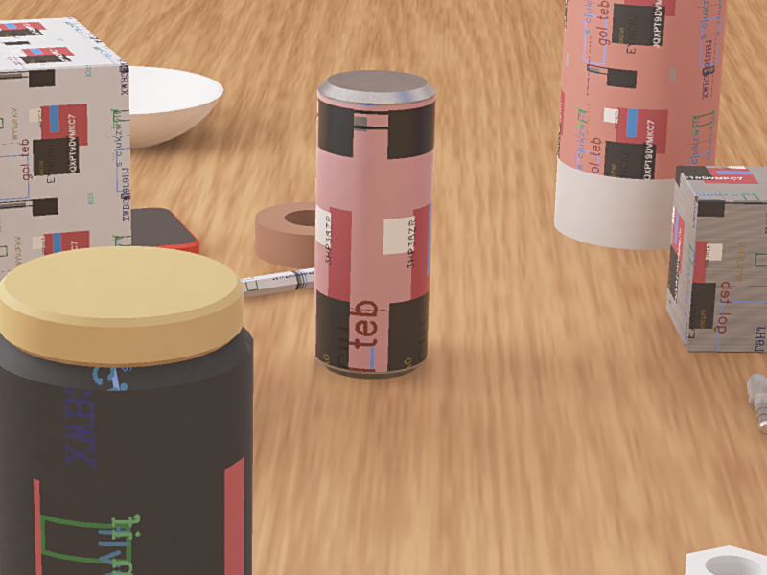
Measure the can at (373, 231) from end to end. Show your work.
Actual span ≈ 14.0 cm
Endpoints: (370, 379), (377, 70)
Apparent span = √((377 - 370)² + (379 - 70)²) = 309 px
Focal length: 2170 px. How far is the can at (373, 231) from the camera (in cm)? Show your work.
Depth = focal length · actual span / apparent span = 2170 · 14.0 / 309 = 98.3 cm
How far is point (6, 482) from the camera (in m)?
0.647
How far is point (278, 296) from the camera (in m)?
1.100
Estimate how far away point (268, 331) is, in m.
1.050
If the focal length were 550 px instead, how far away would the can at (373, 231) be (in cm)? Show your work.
Depth = focal length · actual span / apparent span = 550 · 14.0 / 309 = 24.9 cm
